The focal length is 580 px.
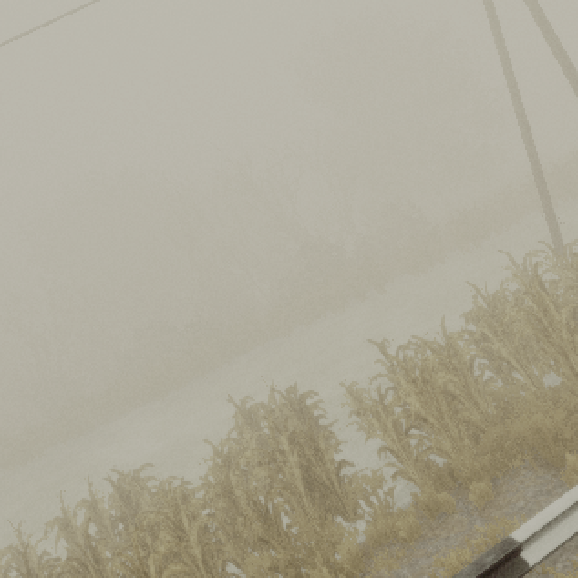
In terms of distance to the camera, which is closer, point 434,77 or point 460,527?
point 460,527

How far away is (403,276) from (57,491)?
18.7 meters

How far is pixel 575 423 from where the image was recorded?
24.5 ft

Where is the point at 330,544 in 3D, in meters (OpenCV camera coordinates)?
(0.51, 3.13, 7.65)

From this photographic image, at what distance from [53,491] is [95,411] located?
942cm

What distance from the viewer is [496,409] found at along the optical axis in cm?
908

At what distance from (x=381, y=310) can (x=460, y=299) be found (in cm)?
541

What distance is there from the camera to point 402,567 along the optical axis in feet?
22.7

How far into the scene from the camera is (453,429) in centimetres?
809

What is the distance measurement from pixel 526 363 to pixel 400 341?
30.2 ft

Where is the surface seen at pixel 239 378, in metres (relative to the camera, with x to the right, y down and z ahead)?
(-2.21, 3.83, 26.25)

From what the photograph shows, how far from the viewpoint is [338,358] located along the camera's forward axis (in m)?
20.8

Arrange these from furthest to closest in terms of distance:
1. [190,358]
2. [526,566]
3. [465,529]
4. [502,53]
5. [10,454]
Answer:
[10,454]
[190,358]
[502,53]
[465,529]
[526,566]

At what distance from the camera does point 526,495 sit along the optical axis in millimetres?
7054

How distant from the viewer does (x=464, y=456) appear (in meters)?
7.92

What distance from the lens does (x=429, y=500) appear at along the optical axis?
7583mm

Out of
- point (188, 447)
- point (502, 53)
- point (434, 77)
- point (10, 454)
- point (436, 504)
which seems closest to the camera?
point (436, 504)

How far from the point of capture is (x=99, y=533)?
38.6 feet

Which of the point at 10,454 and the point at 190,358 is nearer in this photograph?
the point at 190,358

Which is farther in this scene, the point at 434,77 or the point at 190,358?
the point at 434,77

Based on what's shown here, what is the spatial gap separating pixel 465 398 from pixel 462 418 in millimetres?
571
